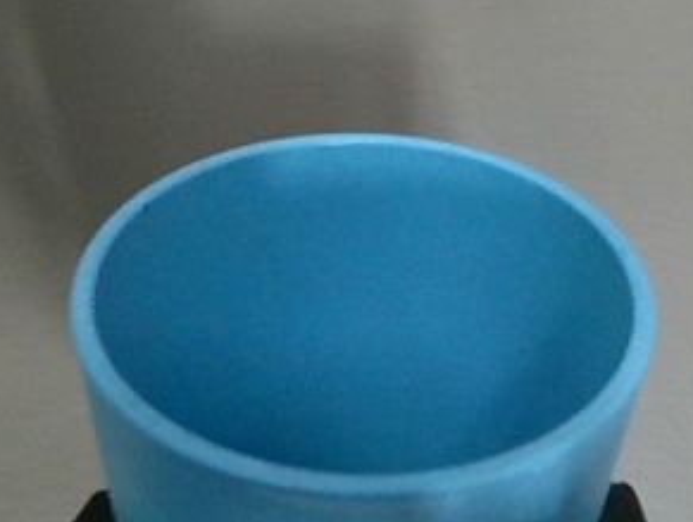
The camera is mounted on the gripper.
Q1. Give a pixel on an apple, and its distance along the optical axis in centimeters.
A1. no apple in view

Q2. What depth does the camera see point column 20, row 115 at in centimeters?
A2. approx. 20.5 cm

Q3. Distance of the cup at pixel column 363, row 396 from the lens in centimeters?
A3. approx. 18.6 cm

